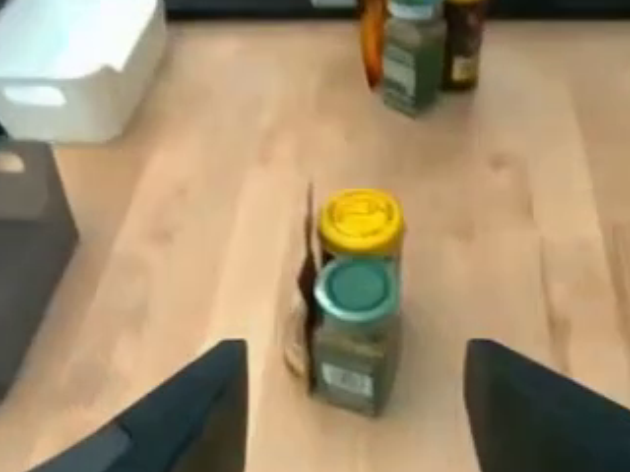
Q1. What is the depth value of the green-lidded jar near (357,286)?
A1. About 13.1 inches

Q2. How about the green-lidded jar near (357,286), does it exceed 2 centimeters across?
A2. Yes

